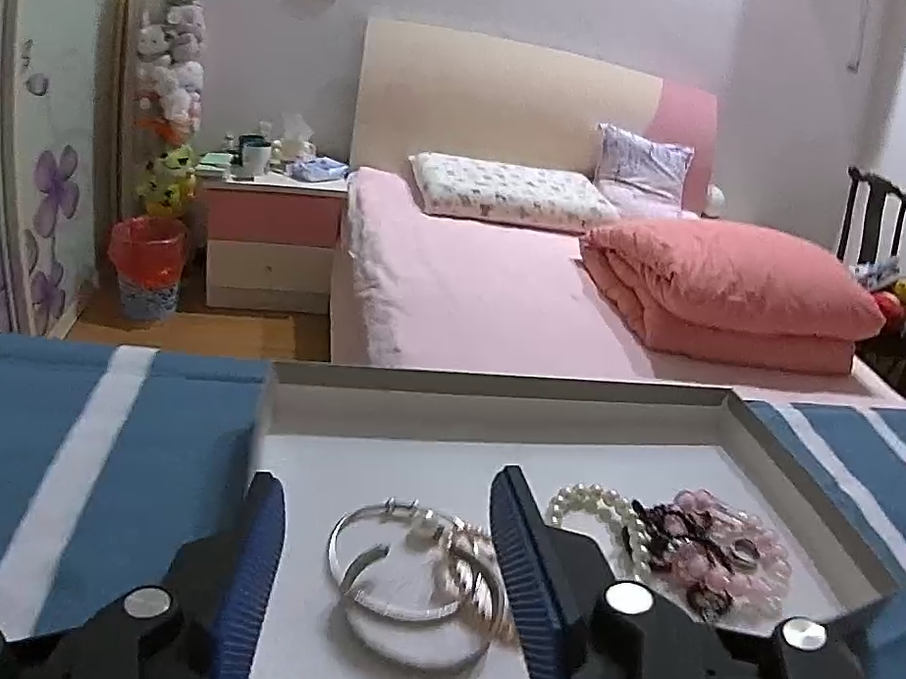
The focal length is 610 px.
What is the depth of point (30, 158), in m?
1.341
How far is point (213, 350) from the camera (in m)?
1.777
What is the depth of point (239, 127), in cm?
205.4
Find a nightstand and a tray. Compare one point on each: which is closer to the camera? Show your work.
Nightstand: at (272, 225), depth ≈ 189.5 cm
Tray: at (348, 438), depth ≈ 33.7 cm
Compare the depths: 33.7 < 189.5
Answer: tray
